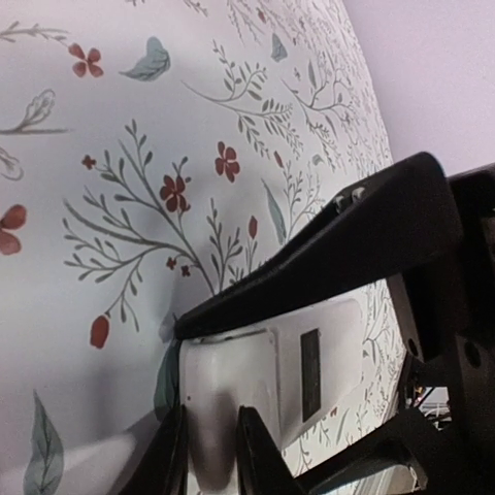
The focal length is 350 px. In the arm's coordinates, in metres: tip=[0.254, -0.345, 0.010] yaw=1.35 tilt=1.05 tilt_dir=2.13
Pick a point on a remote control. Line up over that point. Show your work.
Remote control: at (239, 397)
Spot straight below the gripper: (212, 424)
Gap right in the image: about 0.006 m
Gap up in the image: about 0.008 m
Image right, in the arm's axes = (cos(yaw), sin(yaw)) = (cos(1.35), sin(1.35)) = (0.219, 0.976)
Image up, in the arm's axes = (-sin(yaw), cos(yaw)) = (-0.976, 0.219)
Move = gap right * image right + gap up * image up = 0.006 * (0.219, 0.976) + 0.008 * (-0.976, 0.219) = (-0.006, 0.008) m
New position = tip + move = (0.254, -0.345) + (-0.006, 0.008) = (0.248, -0.337) m
Length of the move = sqrt((-0.006)^2 + 0.008^2) = 0.010 m
Already lined up (within 0.02 m)? 0.010 < 0.02, so yes
